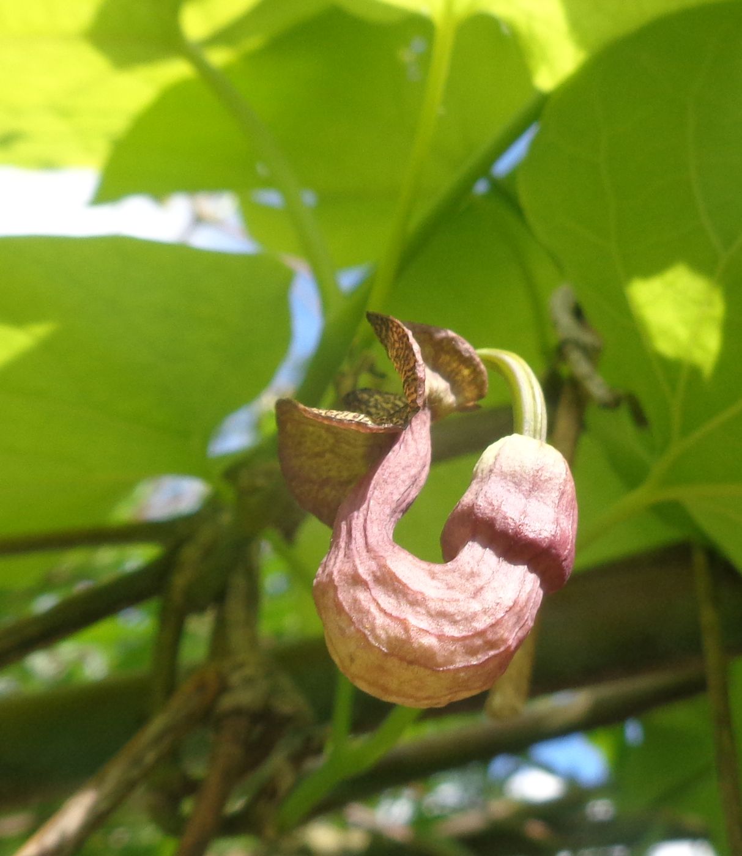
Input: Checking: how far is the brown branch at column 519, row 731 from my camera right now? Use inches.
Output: 11.0
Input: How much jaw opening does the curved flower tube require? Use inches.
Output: 1.0
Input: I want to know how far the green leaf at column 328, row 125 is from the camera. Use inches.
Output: 10.9
